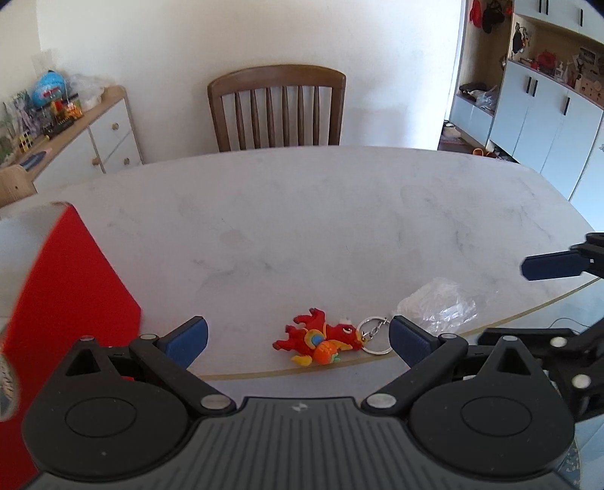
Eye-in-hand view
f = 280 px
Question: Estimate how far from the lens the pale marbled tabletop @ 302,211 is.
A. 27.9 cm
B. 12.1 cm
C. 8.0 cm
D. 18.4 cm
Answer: A

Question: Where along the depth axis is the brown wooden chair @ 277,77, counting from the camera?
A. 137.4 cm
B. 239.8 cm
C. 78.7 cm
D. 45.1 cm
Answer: C

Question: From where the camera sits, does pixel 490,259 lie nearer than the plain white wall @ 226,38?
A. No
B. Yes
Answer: B

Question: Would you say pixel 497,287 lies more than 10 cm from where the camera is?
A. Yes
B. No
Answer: A

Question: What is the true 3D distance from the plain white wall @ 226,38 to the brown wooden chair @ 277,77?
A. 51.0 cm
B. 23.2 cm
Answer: B

